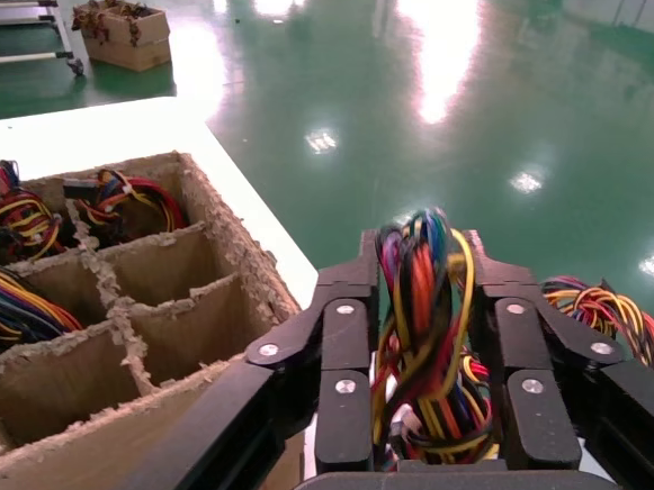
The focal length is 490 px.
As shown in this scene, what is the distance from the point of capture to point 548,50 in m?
3.80

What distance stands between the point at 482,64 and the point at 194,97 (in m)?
2.03

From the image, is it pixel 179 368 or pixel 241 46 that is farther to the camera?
pixel 241 46

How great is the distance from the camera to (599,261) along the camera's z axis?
1908mm

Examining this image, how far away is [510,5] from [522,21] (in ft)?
1.73

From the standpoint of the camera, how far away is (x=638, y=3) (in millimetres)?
5200

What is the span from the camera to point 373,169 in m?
2.32

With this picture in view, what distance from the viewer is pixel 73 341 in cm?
34.7

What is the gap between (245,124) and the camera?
256.0cm

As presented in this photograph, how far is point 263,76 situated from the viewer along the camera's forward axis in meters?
3.01

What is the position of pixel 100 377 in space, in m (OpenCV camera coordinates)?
(-0.160, 0.095, 0.372)

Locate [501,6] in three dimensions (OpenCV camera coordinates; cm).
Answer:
(171.3, -235.5, 461.7)

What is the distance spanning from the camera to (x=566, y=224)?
6.813 ft

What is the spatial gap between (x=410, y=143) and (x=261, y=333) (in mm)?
2285

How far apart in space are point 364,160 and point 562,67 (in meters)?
2.17

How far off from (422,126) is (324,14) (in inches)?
74.59

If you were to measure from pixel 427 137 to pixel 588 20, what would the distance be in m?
3.25

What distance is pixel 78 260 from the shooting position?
411 millimetres

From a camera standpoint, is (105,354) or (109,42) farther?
(109,42)

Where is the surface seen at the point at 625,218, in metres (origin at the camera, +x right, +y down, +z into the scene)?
(1.396, -0.124, 2.140)

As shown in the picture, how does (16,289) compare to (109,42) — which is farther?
(109,42)

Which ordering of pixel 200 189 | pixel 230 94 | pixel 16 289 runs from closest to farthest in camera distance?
pixel 16 289, pixel 200 189, pixel 230 94

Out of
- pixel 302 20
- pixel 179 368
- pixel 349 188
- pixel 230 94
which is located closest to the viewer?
pixel 179 368
